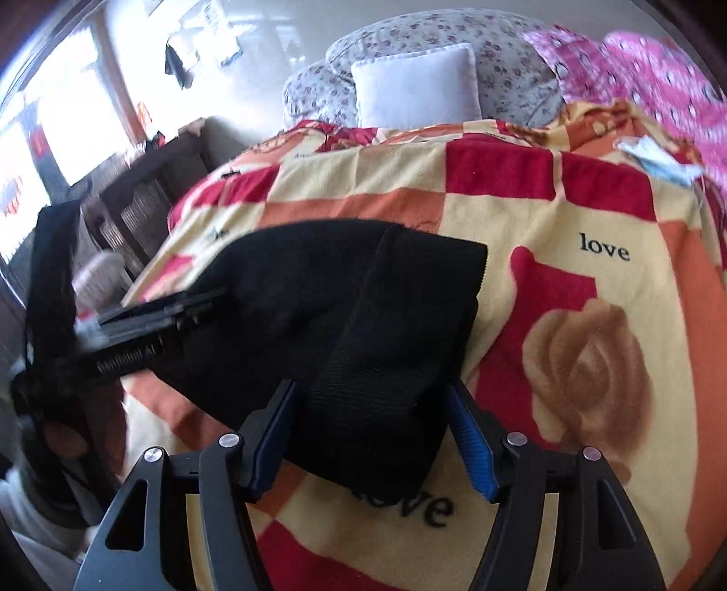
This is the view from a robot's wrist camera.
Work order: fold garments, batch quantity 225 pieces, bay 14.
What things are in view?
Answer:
There is a dark folded cloth, a patterned blanket, a white pillow, pink fabric, a face mask, black grippers and a bright window.
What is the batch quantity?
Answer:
The batch quantity is 225 pieces.
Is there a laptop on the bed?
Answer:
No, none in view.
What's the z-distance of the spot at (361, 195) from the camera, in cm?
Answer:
30.3 centimeters.
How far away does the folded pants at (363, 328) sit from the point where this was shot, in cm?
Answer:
12.9 centimeters.
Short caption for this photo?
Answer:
Dark folded garment on a patterned blanket
